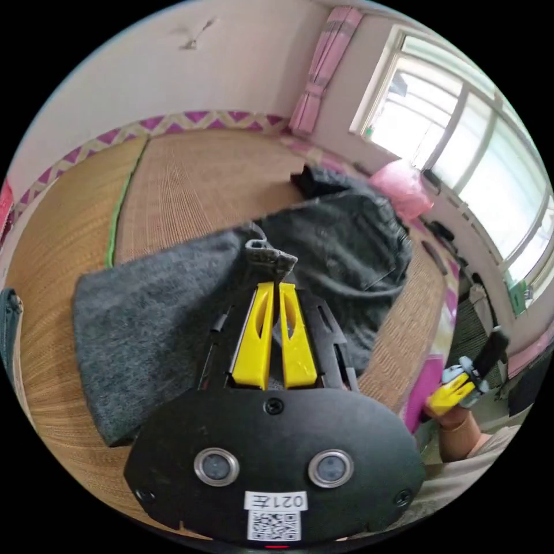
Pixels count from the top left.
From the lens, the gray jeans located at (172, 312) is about 7.9 in away.
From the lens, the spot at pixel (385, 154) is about 39.7 in away.
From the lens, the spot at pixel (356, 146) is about 45.8 in away.
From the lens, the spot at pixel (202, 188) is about 16.1 in away.
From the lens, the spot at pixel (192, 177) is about 17.5 in away.
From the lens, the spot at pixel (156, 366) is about 6.1 in away.
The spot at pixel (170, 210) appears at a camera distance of 12.7 in.
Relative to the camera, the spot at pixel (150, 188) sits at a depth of 14.3 in.
